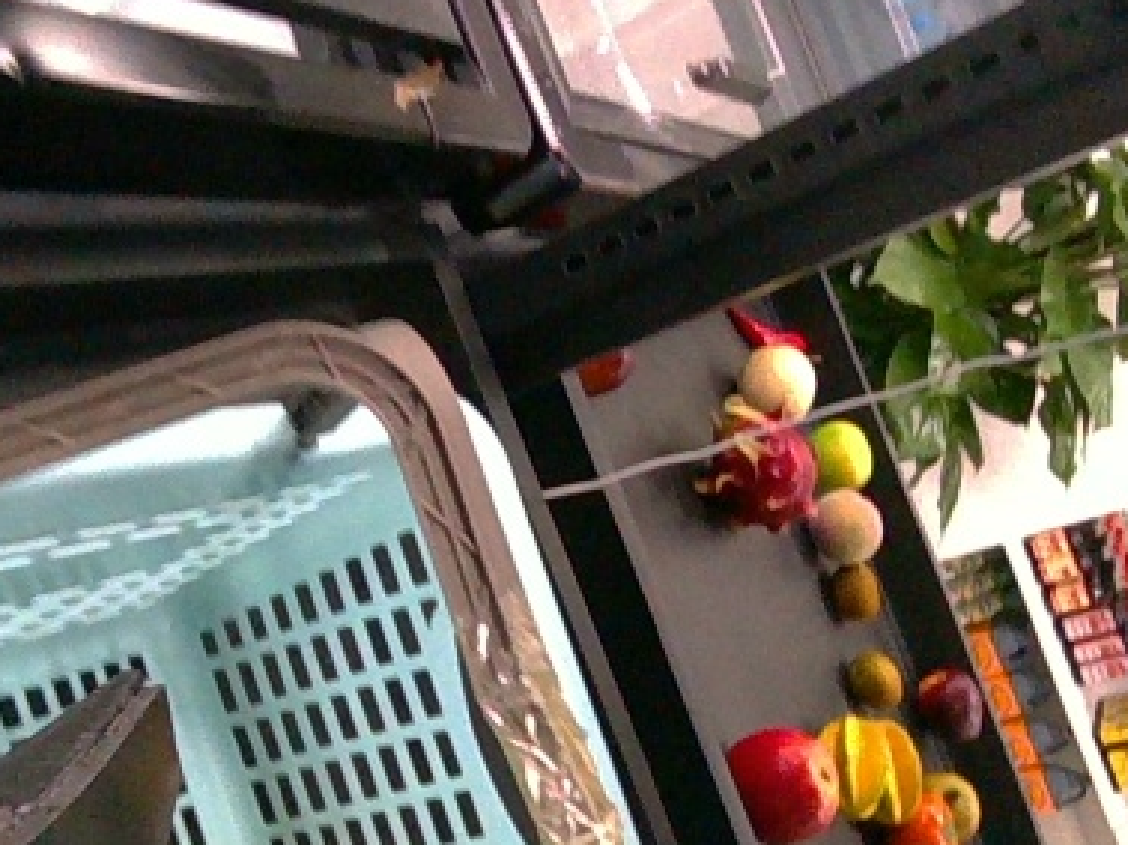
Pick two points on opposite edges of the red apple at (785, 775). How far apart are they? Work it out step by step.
Actual size ≈ 9.1 cm
Opposite edges: (770, 730), (806, 838)
Apparent size = √((806 − 770)² + (838 − 730)²) = 114 px
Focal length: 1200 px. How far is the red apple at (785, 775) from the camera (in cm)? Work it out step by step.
Distance = focal length × actual size ÷ apparent size = 1200 × 9.1 ÷ 114 = 95.8 cm
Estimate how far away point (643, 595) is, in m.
0.85
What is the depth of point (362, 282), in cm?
70.7
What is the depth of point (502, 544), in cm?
26.7
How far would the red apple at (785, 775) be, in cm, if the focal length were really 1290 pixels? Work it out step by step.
Distance = focal length × actual size ÷ apparent size = 1290 × 9.1 ÷ 114 = 103.0 cm
